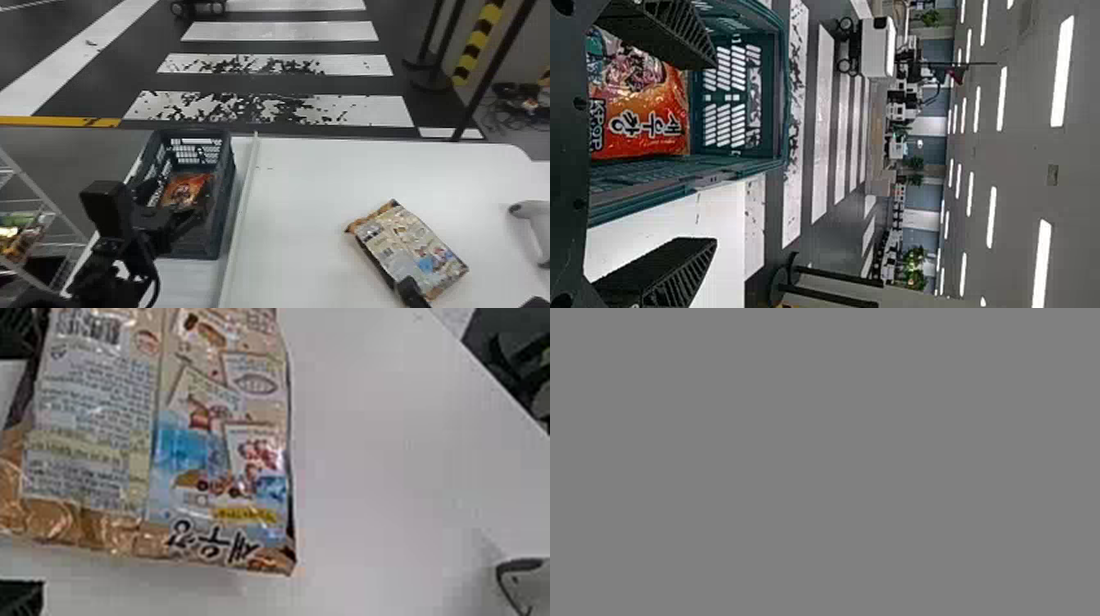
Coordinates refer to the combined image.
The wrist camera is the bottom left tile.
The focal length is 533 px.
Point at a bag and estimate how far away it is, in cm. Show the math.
Location: (152, 407)
Edge pixels: (34, 374), (289, 443)
Span in the image = sqrt((289 - 34)^2 + (443 - 374)^2) = 264 px
True span: about 14.9 cm
Distance = focal length * true span / span in the image = 533 * 14.9 / 264 = 30.1 cm
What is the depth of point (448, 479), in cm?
47.2
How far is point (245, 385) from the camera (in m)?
0.326
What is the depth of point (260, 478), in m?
0.301
